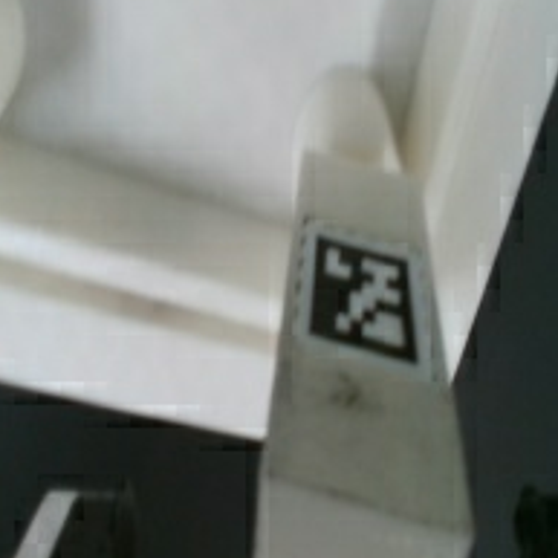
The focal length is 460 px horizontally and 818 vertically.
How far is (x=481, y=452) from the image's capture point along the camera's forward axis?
21.1 centimetres

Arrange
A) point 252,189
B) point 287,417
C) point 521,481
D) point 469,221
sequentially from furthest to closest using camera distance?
point 521,481 → point 252,189 → point 469,221 → point 287,417

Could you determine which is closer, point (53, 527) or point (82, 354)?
point (53, 527)

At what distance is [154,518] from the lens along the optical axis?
0.213 meters

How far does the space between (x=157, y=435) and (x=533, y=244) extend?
0.518 feet

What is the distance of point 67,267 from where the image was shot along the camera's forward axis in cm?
13.6

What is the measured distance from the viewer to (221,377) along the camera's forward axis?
15.2 cm

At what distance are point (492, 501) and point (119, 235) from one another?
18.9cm

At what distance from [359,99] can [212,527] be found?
0.447 ft

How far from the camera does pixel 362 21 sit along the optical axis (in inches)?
5.54

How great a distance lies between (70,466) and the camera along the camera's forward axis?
200 mm

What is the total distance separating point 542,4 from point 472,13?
0.018 metres

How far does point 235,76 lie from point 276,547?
0.094 metres

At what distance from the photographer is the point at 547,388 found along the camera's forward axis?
0.656ft

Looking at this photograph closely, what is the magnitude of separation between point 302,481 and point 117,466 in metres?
0.153

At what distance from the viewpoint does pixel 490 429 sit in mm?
206

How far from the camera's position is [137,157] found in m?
0.153

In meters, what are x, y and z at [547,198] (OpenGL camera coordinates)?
(0.100, 0.017, -0.167)

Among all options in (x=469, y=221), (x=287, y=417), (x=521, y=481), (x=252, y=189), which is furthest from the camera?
(x=521, y=481)

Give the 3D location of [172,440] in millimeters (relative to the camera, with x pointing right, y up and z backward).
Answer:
(-46, -39, -198)

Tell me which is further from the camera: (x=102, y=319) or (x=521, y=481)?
(x=521, y=481)

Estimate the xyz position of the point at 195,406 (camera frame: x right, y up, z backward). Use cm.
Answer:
(-2.8, -2.4, -15.6)

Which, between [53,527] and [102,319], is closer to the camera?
[53,527]
